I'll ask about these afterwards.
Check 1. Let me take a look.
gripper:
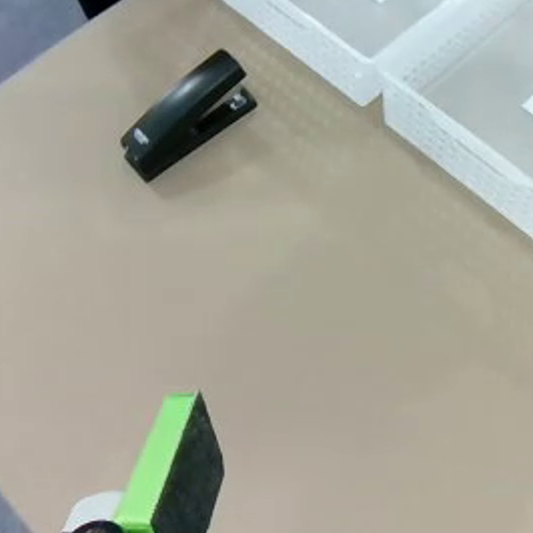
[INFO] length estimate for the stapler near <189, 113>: 11.5 cm
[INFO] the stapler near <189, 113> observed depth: 56.1 cm
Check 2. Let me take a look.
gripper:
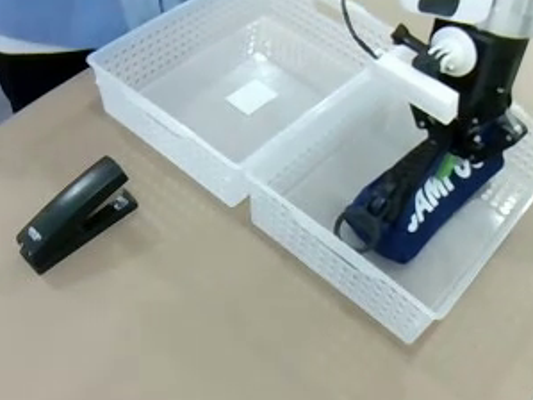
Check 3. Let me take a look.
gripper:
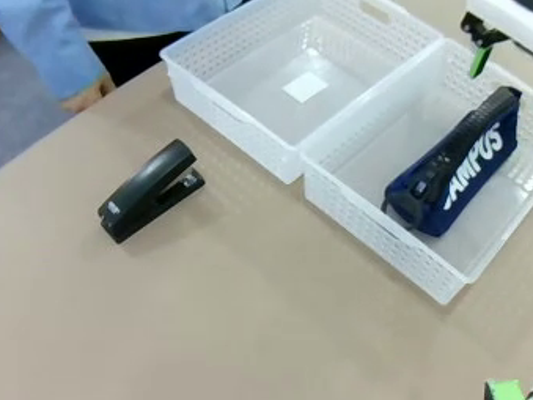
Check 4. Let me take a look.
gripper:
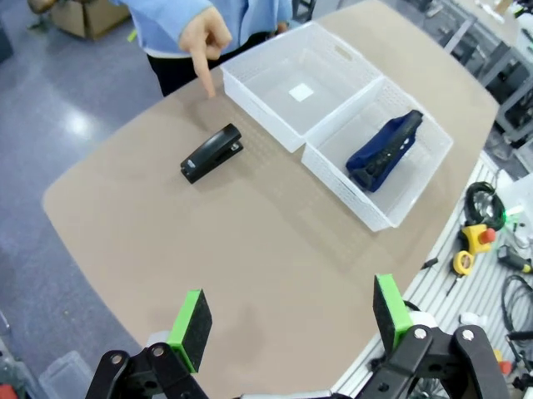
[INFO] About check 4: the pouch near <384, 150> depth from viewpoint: 49.3 cm
